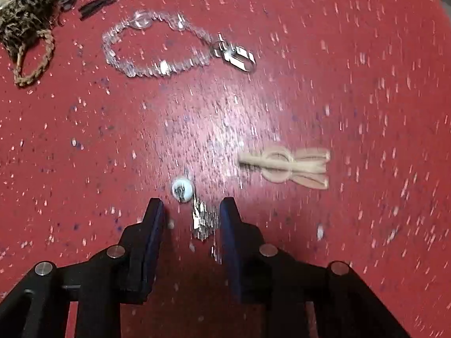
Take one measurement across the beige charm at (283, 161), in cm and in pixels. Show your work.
Real size ≈ 1.9 cm
Endpoints: (282, 182), (284, 147)
Size in pixels = √((284 − 282)² + (182 − 147)²) = 35 px
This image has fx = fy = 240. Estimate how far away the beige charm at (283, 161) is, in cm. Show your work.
Distance = focal length × real size ÷ size in pixels = 240 × 1.9 ÷ 35 = 13.0 cm
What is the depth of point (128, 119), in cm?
14.7
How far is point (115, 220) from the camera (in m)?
0.134
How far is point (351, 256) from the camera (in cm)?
10.7
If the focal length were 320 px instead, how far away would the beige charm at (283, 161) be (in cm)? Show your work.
Distance = focal length × real size ÷ size in pixels = 320 × 1.9 ÷ 35 = 17.4 cm
